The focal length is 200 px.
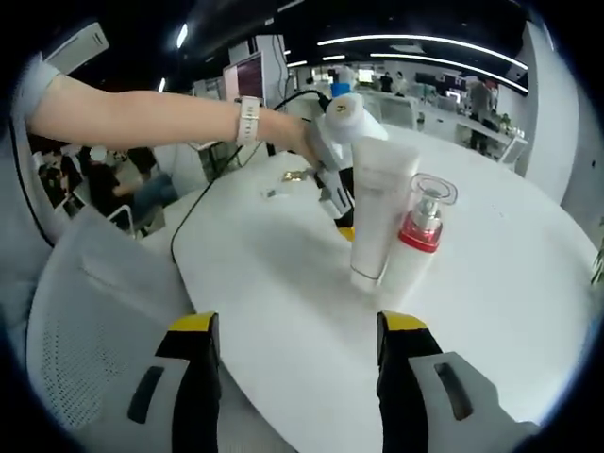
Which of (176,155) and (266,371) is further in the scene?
(176,155)

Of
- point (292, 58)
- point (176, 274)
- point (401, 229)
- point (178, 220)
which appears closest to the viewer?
point (401, 229)

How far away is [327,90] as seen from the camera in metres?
2.564

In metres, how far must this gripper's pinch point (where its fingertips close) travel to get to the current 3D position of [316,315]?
0.113

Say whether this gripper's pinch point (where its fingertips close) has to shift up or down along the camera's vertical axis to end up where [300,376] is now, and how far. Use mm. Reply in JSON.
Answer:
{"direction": "down", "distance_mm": 103}

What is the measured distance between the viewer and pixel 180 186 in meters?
1.630

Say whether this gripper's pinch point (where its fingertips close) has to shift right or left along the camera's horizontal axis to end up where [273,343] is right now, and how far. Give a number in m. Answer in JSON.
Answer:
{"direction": "left", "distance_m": 0.041}

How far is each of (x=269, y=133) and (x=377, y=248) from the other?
179 millimetres

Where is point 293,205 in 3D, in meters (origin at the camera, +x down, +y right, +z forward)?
(-0.047, -0.012, 0.418)

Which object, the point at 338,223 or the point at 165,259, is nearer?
the point at 338,223

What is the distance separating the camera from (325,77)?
397.8cm

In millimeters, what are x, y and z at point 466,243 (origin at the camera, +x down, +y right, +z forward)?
(29, 309, 273)

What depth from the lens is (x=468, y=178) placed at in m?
0.449

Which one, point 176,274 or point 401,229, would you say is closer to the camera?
point 401,229

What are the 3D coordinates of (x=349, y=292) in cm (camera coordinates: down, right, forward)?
(8.5, 6.6, 24.7)

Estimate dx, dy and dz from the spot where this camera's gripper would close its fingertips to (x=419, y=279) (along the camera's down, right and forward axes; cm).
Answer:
(-0.5, 10.4, 3.4)

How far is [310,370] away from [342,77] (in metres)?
4.431

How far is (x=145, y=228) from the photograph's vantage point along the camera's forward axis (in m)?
1.228

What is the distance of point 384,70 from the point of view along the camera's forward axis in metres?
3.409

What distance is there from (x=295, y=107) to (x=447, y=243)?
3.634 m

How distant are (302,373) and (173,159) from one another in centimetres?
190.8

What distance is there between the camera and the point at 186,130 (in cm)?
18.2

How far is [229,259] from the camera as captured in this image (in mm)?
318

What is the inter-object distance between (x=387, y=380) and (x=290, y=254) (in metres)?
0.255

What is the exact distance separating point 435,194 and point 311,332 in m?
0.192

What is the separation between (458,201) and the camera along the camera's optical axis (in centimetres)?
36.9

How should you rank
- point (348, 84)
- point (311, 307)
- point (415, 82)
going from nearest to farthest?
point (311, 307)
point (348, 84)
point (415, 82)
